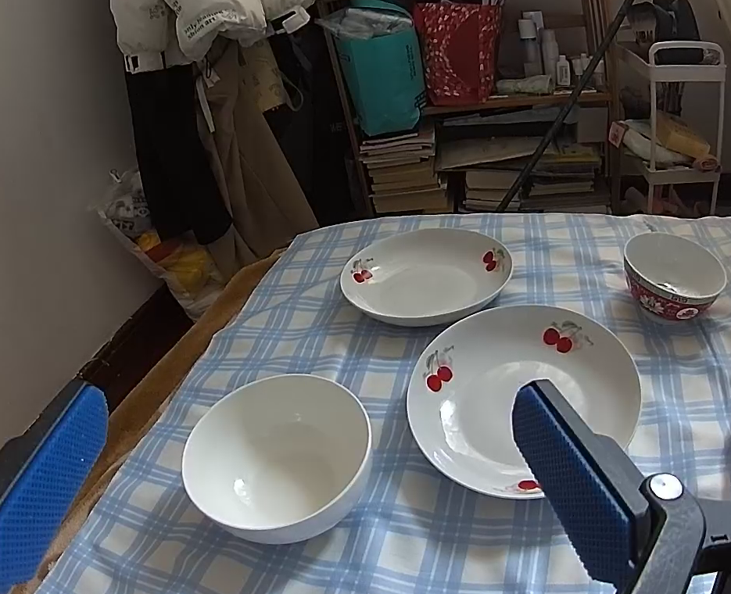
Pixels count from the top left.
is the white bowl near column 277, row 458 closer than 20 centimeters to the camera no
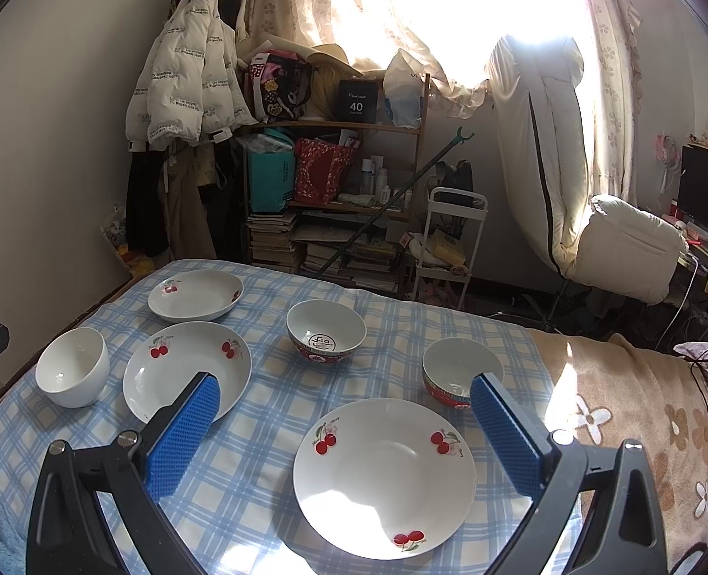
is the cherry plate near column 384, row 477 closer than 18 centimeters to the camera no
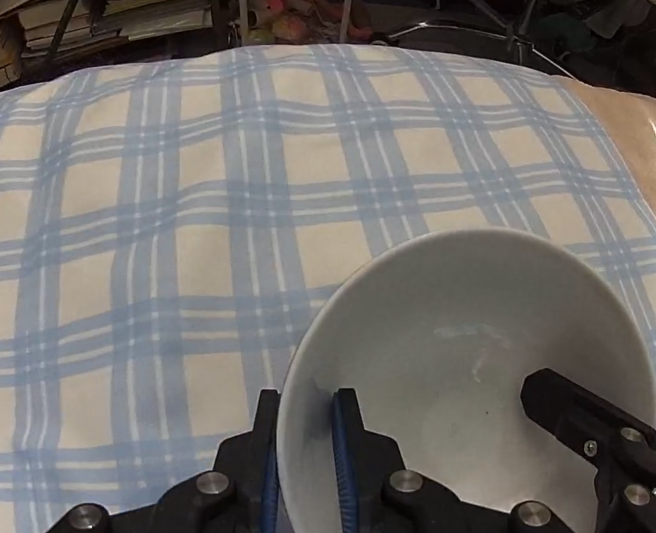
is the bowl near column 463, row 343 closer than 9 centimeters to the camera no
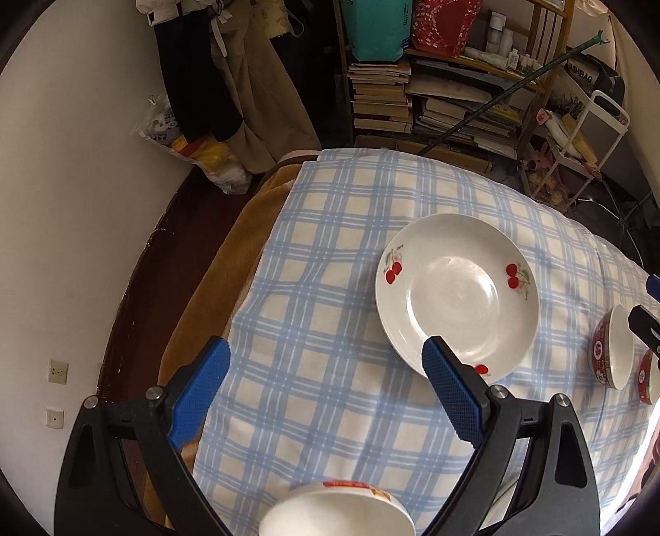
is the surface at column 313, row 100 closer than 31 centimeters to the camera no
